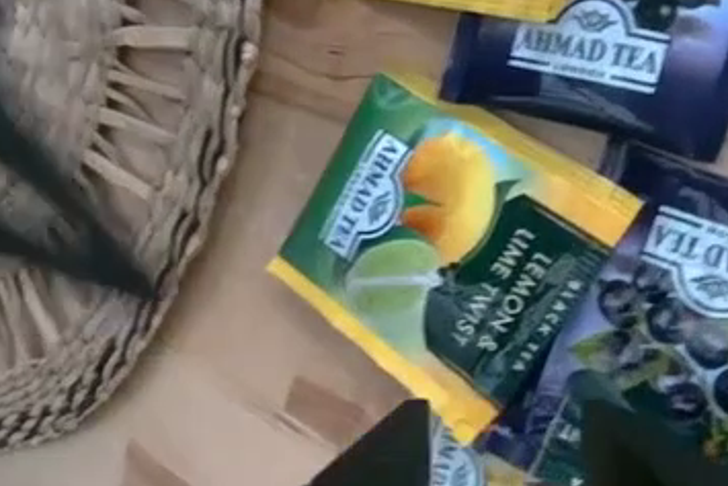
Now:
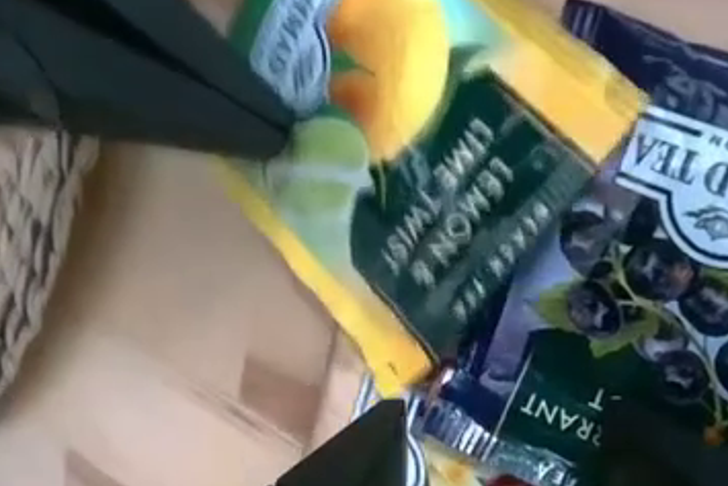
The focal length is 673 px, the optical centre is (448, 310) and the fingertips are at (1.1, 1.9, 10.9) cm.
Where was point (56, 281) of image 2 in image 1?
[153, 337]
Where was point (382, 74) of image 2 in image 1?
[447, 205]
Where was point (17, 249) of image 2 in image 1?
[125, 305]
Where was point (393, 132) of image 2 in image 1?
[457, 243]
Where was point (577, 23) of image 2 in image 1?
[612, 157]
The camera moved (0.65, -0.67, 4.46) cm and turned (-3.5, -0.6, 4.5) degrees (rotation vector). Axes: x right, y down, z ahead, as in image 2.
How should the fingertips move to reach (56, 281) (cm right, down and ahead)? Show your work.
Match in image 1: (153, 337)
Lens distortion: small
Corrected for the turn = (153, 337) rotated by (3.5, 0.6, -4.5) degrees = (163, 319)
Shift in x = 163 - 56 = 107 px
Pixels from centre = 163 - 448 = -285 px
Depth = (focal length * move right - pixels from centre * move ahead) / shift = (673 * 0.65 - (-285) * 4.46) / 107 = (437.45 - (-1271.1)) / 107 = 1708.55 / 107 = 16.0 cm
Right of the camera = (x - centre x) * depth / focal length = (56 - 448) * 16.0 / 673 = -9.3 cm
Down from the camera = (y - centre y) * depth / focal length = (281 - 310) * 16.0 / 673 = -0.7 cm
Offset = (right, down, depth) - fingertips = (-9.3, -0.7, 16.0) - (1.1, 1.9, 10.9) = (-10.4, -2.6, 5.1) cm
Between the fingers? no
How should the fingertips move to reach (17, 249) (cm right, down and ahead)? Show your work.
Match in image 1: (125, 305)
Lens distortion: small
Corrected for the turn = (125, 305) rotated by (3.5, 0.6, -4.5) degrees = (132, 289)
Shift in x = 132 - 17 = 115 px
Pixels from centre = 132 - 448 = -316 px
Depth = (focal length * move right - pixels from centre * move ahead) / shift = (673 * 0.65 - (-316) * 4.46) / 115 = (437.45 - (-1409.36)) / 115 = 1846.81 / 115 = 16.1 cm
Right of the camera: about -10.5 cm
Down from the camera: about -1.5 cm
Offset = (right, down, depth) - fingertips = (-10.5, -1.5, 16.1) - (1.1, 1.9, 10.9) = (-11.6, -3.4, 5.2) cm
Between the fingers? no
